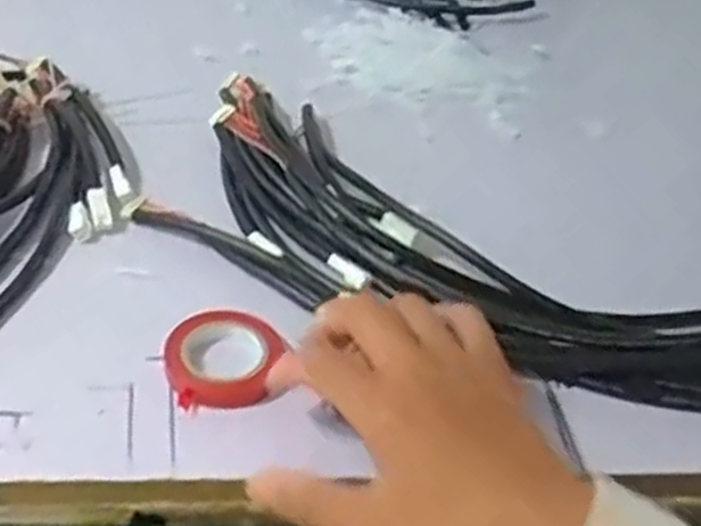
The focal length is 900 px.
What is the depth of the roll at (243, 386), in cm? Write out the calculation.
Edges: (162, 349), (289, 349)
True span ~ 6.4 cm
Span in the image = 289 - 162 = 127 px
Distance = focal length * true span / span in the image = 900 * 6.4 / 127 = 45.4 cm
